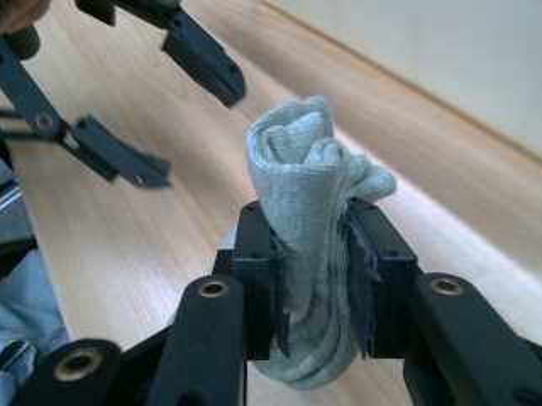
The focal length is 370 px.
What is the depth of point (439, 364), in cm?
5.7
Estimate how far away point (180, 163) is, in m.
0.220
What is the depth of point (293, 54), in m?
0.238
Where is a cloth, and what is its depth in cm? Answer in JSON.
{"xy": [309, 175], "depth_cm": 8.1}
